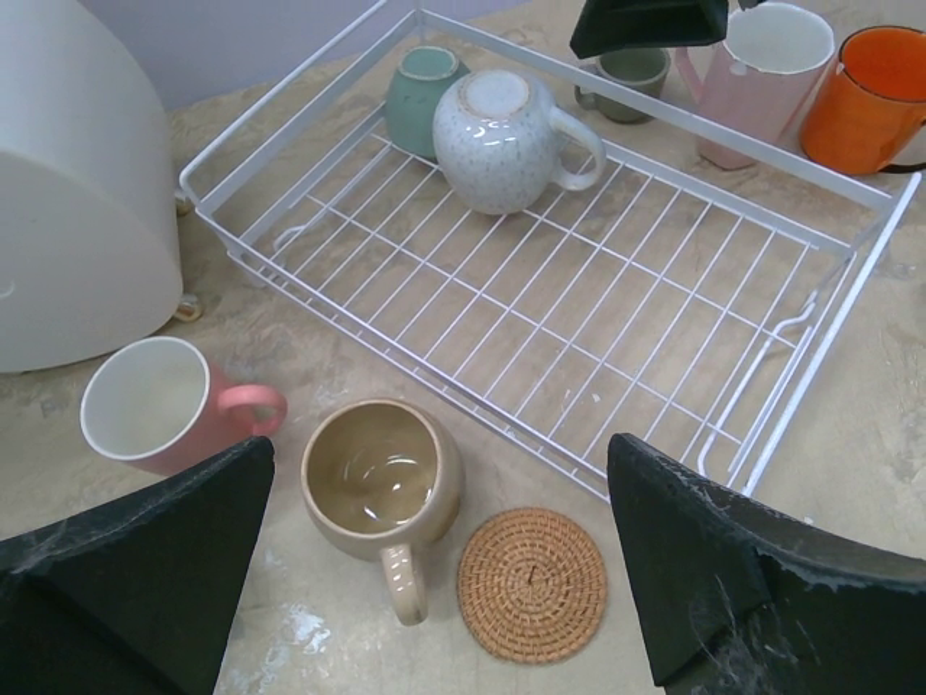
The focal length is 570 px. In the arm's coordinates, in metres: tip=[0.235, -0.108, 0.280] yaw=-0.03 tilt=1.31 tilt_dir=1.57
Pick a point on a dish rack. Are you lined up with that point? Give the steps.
Dish rack: pixel (667, 310)
Where the gripper would land, going straight down: (493, 567)
Error right in the picture: about 0.146 m
Error up in the picture: about 0.194 m
Picture right, in the arm's axes = (cos(yaw), sin(yaw)) = (cos(-0.03), sin(-0.03)) = (1.000, -0.030)
Picture up, in the arm's axes = (-sin(yaw), cos(yaw)) = (0.030, 1.000)
Move = error right * picture right + error up * picture up = 0.146 * (1.000, -0.030) + 0.194 * (0.030, 1.000) = (0.152, 0.190) m
Target = tip + move = (0.235, -0.108) + (0.152, 0.190) = (0.387, 0.082) m
Length of the move = sqrt(0.152^2 + 0.190^2) = 0.243 m
Lined up (within 0.02 m)? 0.243 >= 0.02, so no
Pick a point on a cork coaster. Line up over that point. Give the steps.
Cork coaster: pixel (531, 582)
Where the gripper would land, going straight down: (493, 567)
Error right in the picture: about 0.025 m
Error up in the picture: about -0.010 m
Picture right, in the arm's axes = (cos(yaw), sin(yaw)) = (cos(-0.03), sin(-0.03)) = (1.000, -0.030)
Picture up, in the arm's axes = (-sin(yaw), cos(yaw)) = (0.030, 1.000)
Move = error right * picture right + error up * picture up = 0.025 * (1.000, -0.030) + (-0.010) * (0.030, 1.000) = (0.025, -0.011) m
Target = tip + move = (0.235, -0.108) + (0.025, -0.011) = (0.260, -0.119) m
Length of the move = sqrt(0.025^2 + (-0.011)^2) = 0.027 m
Lined up before the move (within 0.02 m)? 0.027 >= 0.02, so no
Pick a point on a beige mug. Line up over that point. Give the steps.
Beige mug: pixel (381, 478)
Where the gripper would land, going straight down: (493, 567)
Error right in the picture: about -0.076 m
Error up in the picture: about 0.057 m
Picture right, in the arm's axes = (cos(yaw), sin(yaw)) = (cos(-0.03), sin(-0.03)) = (1.000, -0.030)
Picture up, in the arm's axes = (-sin(yaw), cos(yaw)) = (0.030, 1.000)
Move = error right * picture right + error up * picture up = -0.076 * (1.000, -0.030) + 0.057 * (0.030, 1.000) = (-0.074, 0.059) m
Target = tip + move = (0.235, -0.108) + (-0.074, 0.059) = (0.161, -0.049) m
Length of the move = sqrt((-0.074)^2 + 0.059^2) = 0.095 m
Lined up before the move (within 0.02 m)? 0.095 >= 0.02, so no
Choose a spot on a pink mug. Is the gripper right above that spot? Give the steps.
Pink mug: pixel (162, 409)
Where the gripper would land, going straight down: (493, 567)
Error right in the picture: about -0.227 m
Error up in the picture: about 0.100 m
Picture right, in the arm's axes = (cos(yaw), sin(yaw)) = (cos(-0.03), sin(-0.03)) = (1.000, -0.030)
Picture up, in the arm's axes = (-sin(yaw), cos(yaw)) = (0.030, 1.000)
Move = error right * picture right + error up * picture up = -0.227 * (1.000, -0.030) + 0.100 * (0.030, 1.000) = (-0.224, 0.107) m
Target = tip + move = (0.235, -0.108) + (-0.224, 0.107) = (0.011, -0.001) m
Length of the move = sqrt((-0.224)^2 + 0.107^2) = 0.248 m
Lined up (within 0.02 m)? 0.248 >= 0.02, so no
